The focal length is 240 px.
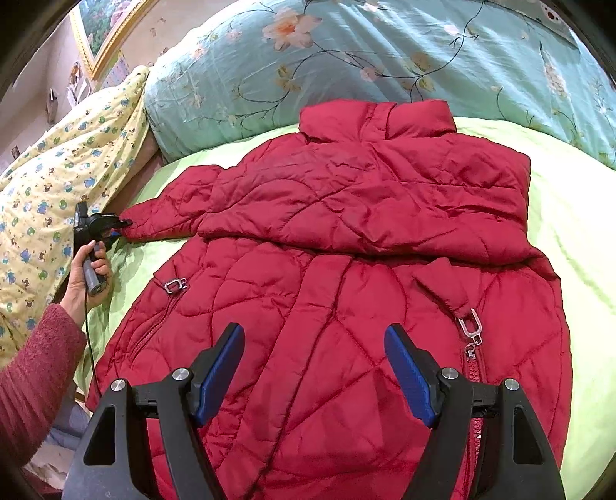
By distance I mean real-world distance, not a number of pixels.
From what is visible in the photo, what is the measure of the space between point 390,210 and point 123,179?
72.9cm

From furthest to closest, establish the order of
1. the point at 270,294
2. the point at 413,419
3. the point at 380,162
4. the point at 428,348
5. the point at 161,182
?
the point at 161,182
the point at 380,162
the point at 270,294
the point at 428,348
the point at 413,419

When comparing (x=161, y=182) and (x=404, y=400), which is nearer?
(x=404, y=400)

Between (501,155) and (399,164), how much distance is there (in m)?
0.127

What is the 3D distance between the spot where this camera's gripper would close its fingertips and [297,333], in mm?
69

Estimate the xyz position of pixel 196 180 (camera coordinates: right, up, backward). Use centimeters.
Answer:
(-20.6, 14.6, -36.7)

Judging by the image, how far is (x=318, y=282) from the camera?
0.717 feet

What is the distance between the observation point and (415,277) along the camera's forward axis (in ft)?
0.604

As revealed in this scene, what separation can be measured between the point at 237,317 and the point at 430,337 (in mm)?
171

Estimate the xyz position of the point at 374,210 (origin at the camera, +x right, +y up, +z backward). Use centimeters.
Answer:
(6.4, 5.3, -23.2)

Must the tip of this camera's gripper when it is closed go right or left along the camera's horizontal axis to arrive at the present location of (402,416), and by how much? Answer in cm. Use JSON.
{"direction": "right", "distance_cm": 5.8}

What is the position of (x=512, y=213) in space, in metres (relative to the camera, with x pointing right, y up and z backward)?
(0.199, 0.049, -0.169)

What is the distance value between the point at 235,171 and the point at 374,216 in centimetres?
22.9

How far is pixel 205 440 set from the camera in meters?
0.154

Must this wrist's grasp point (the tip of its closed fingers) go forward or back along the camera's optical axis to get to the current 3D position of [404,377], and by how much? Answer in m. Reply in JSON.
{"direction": "back", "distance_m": 0.044}

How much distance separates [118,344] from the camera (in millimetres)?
228

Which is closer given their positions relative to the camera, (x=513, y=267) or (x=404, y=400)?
(x=404, y=400)

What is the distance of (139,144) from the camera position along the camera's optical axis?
0.526 metres

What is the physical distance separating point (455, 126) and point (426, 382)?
39.0cm

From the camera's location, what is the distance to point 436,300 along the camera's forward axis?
0.565 ft

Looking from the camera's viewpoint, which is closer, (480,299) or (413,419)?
(413,419)

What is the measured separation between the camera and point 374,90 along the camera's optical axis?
1.159 feet

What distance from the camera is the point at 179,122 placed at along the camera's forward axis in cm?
52.3

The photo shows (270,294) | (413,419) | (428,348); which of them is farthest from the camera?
(270,294)

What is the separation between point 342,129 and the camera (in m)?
0.337

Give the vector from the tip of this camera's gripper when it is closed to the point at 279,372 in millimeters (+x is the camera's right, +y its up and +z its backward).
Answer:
(-27, -52, -46)

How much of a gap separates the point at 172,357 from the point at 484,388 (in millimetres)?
267
